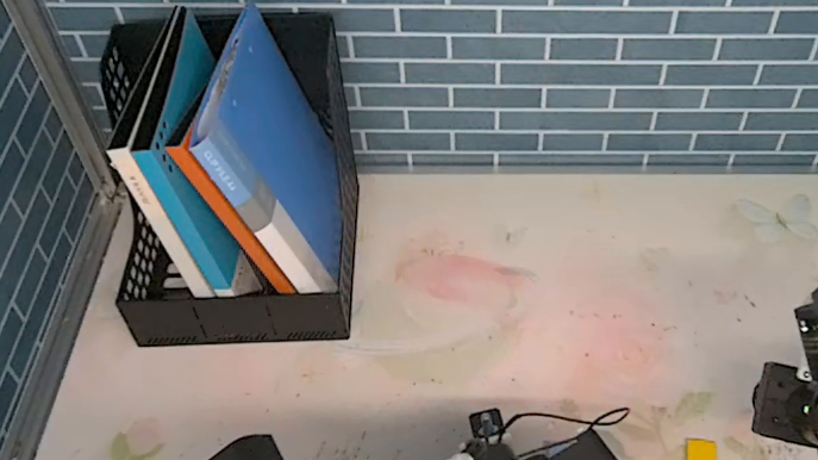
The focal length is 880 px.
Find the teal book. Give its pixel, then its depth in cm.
(191, 221), 89.3 cm
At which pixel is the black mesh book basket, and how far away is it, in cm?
(164, 306), 99.6 cm
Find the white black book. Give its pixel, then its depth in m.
(178, 253), 0.933 m
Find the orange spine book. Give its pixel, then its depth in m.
(250, 248), 0.944 m
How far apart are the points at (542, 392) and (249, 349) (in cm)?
35.5
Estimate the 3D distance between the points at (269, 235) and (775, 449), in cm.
59.9
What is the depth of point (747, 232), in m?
1.180
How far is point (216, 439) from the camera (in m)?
0.974
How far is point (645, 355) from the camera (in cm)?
105.0
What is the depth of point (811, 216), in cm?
120.3
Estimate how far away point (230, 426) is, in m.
0.984
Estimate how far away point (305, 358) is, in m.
1.041
